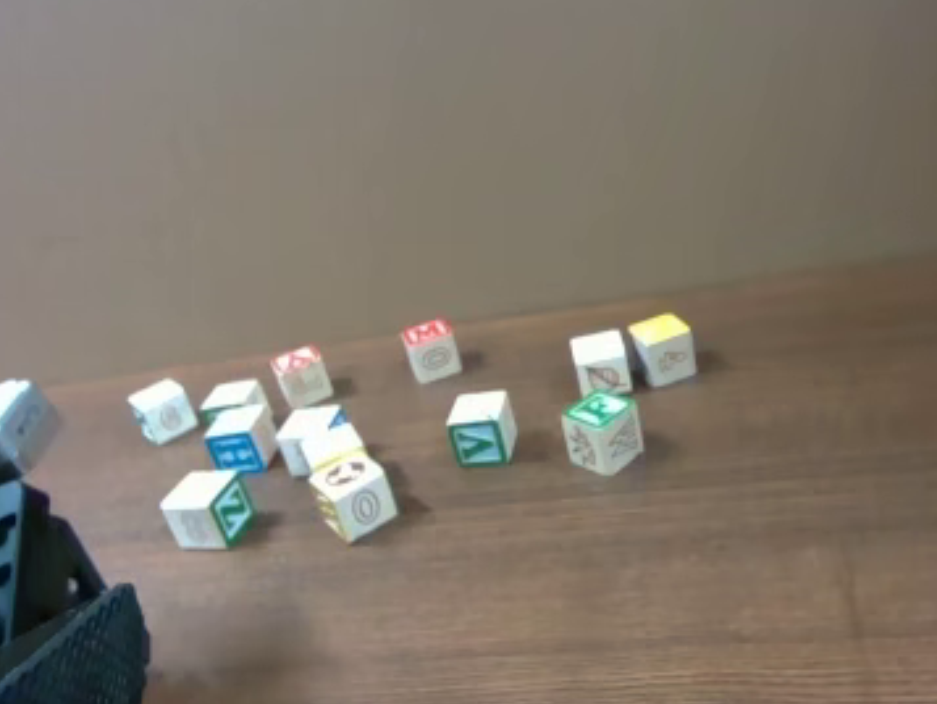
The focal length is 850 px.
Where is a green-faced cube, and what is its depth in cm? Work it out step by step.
Position in the image: (208, 510)
Edge pixels: (169, 527), (246, 494)
Size in the image = sqrt((246 - 169)**2 + (527 - 494)**2) = 84 px
Real size ~ 4.2 cm
Depth = focal length * real size / size in the image = 850 * 4.2 / 84 = 42.5 cm
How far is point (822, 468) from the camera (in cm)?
40.8
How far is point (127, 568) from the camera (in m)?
0.447
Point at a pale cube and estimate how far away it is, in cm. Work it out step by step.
Position in the image: (355, 489)
Edge pixels: (337, 463), (371, 531)
Size in the image = sqrt((371 - 337)**2 + (531 - 463)**2) = 76 px
Real size ~ 3.9 cm
Depth = focal length * real size / size in the image = 850 * 3.9 / 76 = 43.6 cm
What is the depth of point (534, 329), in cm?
61.5
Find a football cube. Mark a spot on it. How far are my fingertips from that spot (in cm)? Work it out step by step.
Where the fingertips would meet: at (551, 642), depth ~ 9.5 cm
Football cube: at (599, 421), depth ~ 43.2 cm
Forward = object depth - fingertip depth = 43.2 - 9.5 = 33.7 cm
Right of the fingertips ~ 2.4 cm
Down from the fingertips ~ 1.2 cm
Total distance = sqrt(forward**2 + right**2 + down**2) = sqrt(33.7**2 + 2.4**2 + 1.2**2) = 33.8 cm
